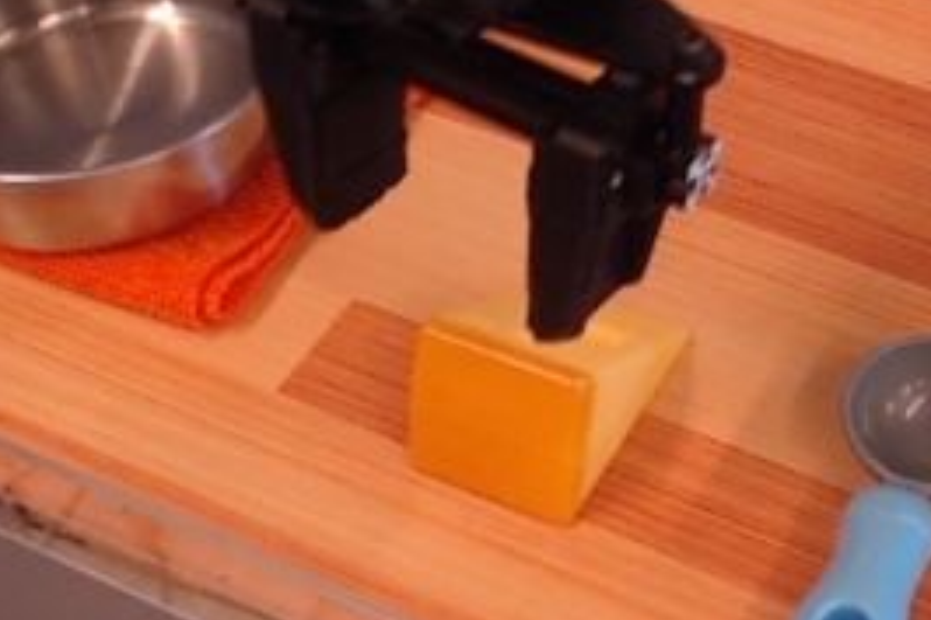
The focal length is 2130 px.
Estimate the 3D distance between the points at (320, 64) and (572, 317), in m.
0.066
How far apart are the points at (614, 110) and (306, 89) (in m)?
0.065
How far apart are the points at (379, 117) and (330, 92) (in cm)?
1.9
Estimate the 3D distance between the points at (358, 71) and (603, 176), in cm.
7.2
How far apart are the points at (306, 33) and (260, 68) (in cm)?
1.6
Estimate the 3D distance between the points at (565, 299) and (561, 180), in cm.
2.7
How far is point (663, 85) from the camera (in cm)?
35.8
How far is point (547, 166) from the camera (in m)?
0.360
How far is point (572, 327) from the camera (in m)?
0.382
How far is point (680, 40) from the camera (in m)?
0.349
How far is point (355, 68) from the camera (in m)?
0.405
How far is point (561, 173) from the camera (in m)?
0.359
